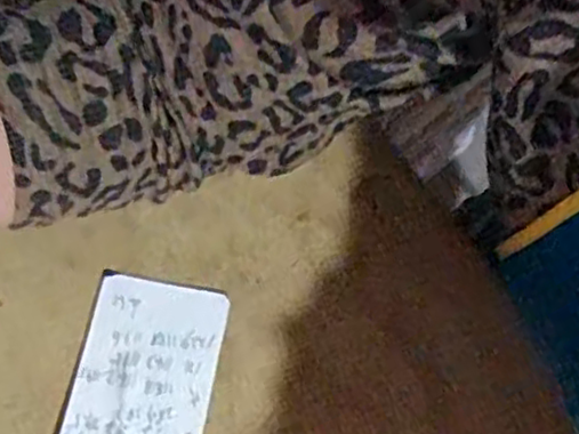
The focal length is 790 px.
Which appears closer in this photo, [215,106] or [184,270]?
[215,106]

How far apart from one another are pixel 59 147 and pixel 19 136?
1.5 centimetres

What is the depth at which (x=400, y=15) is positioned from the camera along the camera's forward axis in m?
0.268

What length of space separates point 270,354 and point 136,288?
6.9 cm

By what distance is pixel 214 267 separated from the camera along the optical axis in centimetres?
36.6

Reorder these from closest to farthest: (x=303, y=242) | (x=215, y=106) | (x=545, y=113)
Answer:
(x=545, y=113) < (x=215, y=106) < (x=303, y=242)

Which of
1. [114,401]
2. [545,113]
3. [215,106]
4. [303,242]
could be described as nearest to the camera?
[545,113]

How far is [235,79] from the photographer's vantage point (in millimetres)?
292

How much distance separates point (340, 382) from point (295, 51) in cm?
15.4

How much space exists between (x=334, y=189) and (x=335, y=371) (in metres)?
0.090

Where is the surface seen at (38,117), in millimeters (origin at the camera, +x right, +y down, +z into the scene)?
(-91, -36, 287)

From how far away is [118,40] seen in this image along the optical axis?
0.299m

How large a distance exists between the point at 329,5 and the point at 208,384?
172 mm

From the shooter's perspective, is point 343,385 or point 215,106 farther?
point 343,385

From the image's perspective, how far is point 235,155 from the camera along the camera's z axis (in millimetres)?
326

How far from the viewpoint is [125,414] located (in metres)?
0.341

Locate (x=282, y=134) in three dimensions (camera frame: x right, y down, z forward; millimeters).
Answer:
(-3, -34, 322)

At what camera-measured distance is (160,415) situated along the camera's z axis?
342 millimetres

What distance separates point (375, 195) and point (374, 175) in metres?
0.011

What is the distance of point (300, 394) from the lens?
352 mm

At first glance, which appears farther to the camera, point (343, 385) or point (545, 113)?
point (343, 385)

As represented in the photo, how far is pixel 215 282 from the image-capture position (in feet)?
1.196

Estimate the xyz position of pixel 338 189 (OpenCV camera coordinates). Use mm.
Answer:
(24, -14, 387)
